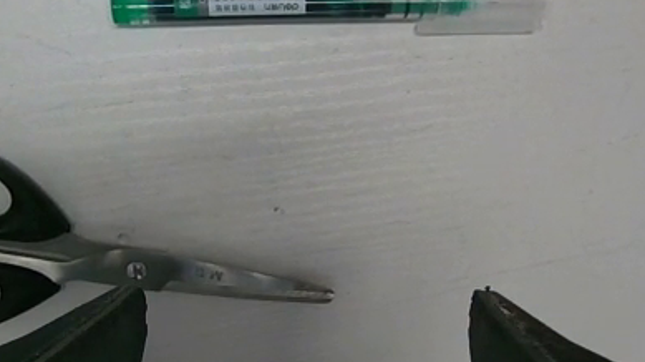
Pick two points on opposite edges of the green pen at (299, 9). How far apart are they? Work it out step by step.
True size: about 14.3 cm
Endpoints: (111, 9), (544, 9)
Size in the image = 544 - 111 = 433 px
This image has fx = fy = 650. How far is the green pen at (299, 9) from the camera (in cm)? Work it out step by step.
Distance = focal length * true size / size in the image = 650 * 14.3 / 433 = 21.5 cm
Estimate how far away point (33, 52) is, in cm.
20.0
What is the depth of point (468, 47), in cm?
22.5
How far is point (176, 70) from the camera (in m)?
0.21
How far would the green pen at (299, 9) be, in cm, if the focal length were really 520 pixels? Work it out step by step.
Distance = focal length * true size / size in the image = 520 * 14.3 / 433 = 17.2 cm
